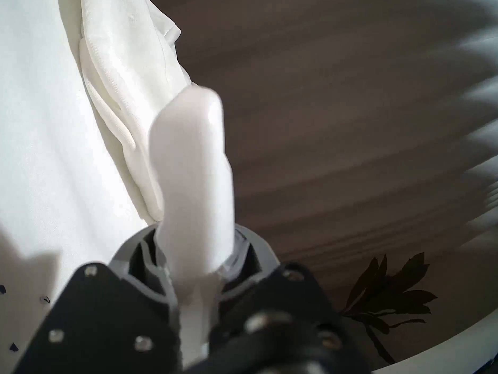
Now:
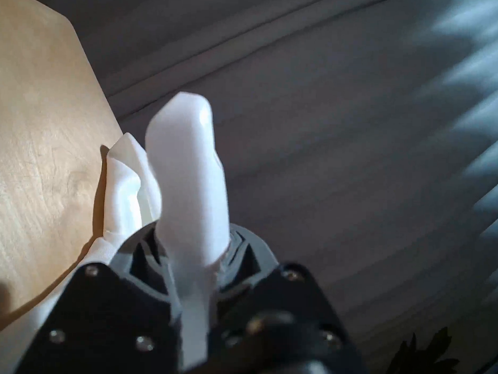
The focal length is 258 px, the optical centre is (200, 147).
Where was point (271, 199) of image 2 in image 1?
[252, 82]
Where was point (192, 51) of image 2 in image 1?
out of view
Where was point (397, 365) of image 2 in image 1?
[362, 284]
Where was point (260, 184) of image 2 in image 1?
[242, 63]
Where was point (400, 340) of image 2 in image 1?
[367, 261]
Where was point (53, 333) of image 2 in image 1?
on the gripper
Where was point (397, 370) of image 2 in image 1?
[362, 289]
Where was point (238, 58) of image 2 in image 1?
out of view
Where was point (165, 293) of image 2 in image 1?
on the gripper
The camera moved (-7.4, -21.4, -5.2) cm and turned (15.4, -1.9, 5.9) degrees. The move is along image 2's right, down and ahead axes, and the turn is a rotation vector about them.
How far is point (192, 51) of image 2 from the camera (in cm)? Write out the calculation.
Same point in image 1: out of view, so can't triangulate
Depth by eye ≈ 94.1 cm
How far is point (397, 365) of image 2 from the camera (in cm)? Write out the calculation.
Same point in image 1: (362, 284)
Lens distortion: too large to triangulate
Depth by eye ≈ 90.9 cm
